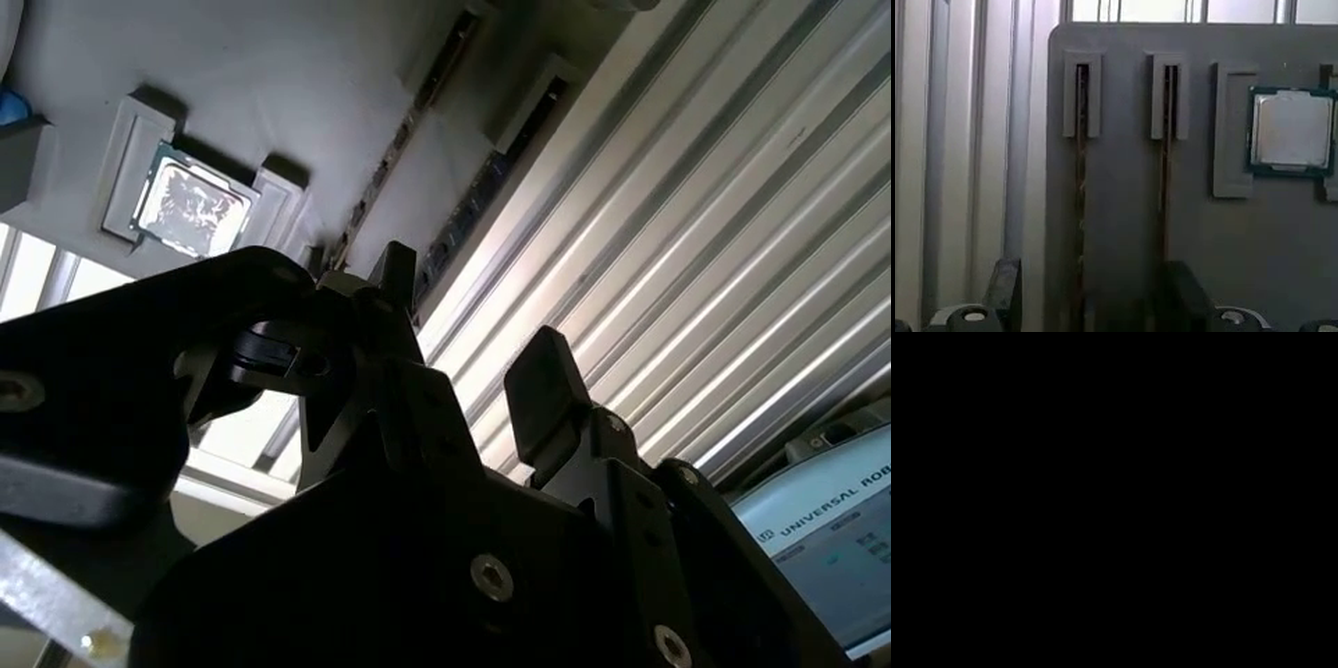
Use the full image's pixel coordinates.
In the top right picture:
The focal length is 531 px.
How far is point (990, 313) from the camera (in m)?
0.111
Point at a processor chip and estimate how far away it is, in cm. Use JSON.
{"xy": [1291, 128], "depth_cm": 22.0}
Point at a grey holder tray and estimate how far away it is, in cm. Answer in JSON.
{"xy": [1294, 280], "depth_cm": 23.5}
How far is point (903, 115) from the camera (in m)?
0.252
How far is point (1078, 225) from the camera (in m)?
0.240
